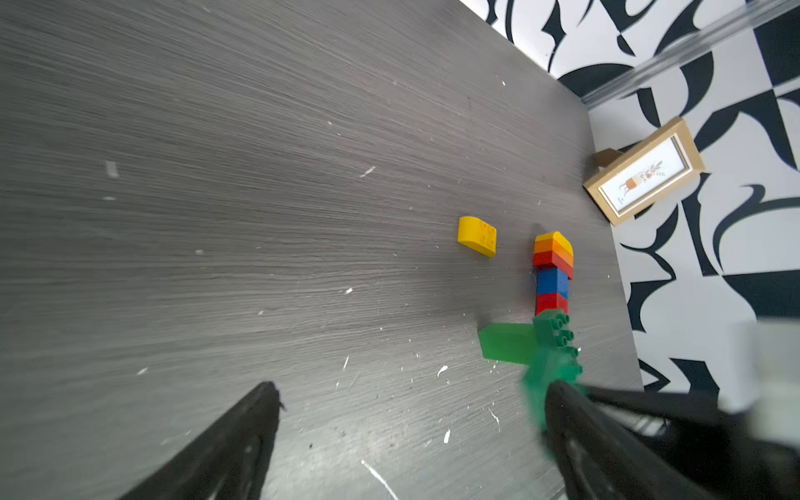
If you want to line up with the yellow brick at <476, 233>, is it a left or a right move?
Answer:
right
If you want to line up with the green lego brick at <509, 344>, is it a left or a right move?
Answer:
right
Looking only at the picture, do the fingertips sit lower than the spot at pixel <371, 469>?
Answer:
no
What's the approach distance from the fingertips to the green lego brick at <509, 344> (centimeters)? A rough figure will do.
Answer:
16cm
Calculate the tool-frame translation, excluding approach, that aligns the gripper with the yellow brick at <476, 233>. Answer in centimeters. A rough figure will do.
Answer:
9cm right, 6cm down
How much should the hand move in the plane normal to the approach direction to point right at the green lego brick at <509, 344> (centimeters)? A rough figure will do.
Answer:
11cm right, 15cm down
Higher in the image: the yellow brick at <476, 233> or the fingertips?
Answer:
the yellow brick at <476, 233>
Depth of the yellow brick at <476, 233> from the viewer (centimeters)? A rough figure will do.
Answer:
35cm
